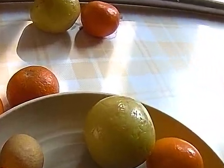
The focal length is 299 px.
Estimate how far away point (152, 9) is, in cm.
35.3
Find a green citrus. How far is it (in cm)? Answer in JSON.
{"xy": [55, 8], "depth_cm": 24.0}
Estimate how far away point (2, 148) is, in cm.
16.9
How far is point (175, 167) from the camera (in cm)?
19.0
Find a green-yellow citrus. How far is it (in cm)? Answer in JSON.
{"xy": [119, 132], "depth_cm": 17.6}
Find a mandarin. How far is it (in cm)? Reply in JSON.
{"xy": [100, 18], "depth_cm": 26.6}
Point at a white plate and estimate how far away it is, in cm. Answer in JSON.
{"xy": [61, 117], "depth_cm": 19.6}
